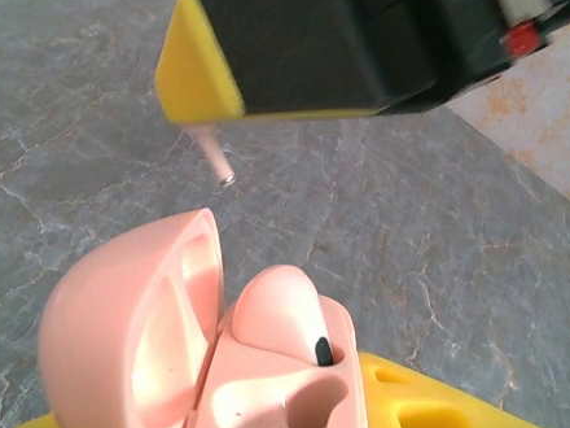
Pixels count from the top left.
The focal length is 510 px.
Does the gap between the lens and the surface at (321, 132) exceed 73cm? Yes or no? No.
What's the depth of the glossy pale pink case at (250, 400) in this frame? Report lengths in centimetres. I'd say 6.3cm.
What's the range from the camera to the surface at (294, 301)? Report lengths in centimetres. About 7.1cm.
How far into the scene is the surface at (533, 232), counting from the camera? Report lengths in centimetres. About 50.6cm from the camera.
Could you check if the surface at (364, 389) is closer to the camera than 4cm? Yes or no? No.
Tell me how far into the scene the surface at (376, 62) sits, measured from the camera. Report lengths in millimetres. Around 116mm.
